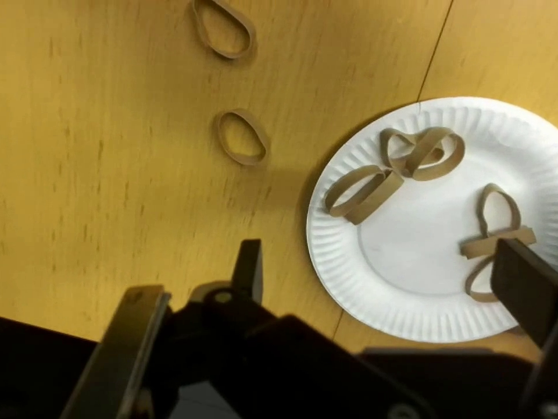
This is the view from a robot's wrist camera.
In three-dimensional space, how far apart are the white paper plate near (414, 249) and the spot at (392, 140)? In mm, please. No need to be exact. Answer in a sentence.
The distance separating the white paper plate near (414, 249) and the spot at (392, 140) is roughly 107 mm.
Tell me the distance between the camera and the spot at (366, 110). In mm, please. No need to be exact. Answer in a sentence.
The range from the camera to the spot at (366, 110) is 326 mm.
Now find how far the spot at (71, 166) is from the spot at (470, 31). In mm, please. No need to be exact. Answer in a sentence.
Measured in 3D, the distance from the spot at (470, 31) to the spot at (71, 166) is 349 mm.
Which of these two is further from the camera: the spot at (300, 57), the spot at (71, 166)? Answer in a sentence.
Between the spot at (71, 166) and the spot at (300, 57), the one that lies farther from the camera is the spot at (71, 166).
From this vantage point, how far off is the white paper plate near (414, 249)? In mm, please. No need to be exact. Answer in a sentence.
The camera's distance to the white paper plate near (414, 249) comes out to 373 mm.
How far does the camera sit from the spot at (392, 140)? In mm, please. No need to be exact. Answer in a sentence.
The distance from the camera to the spot at (392, 140) is 324 mm.
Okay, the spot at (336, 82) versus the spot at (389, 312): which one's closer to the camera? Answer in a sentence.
Between the spot at (336, 82) and the spot at (389, 312), the one more in the foreground is the spot at (336, 82).
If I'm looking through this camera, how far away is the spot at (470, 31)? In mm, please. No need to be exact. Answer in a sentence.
The camera's distance to the spot at (470, 31) comes out to 287 mm.
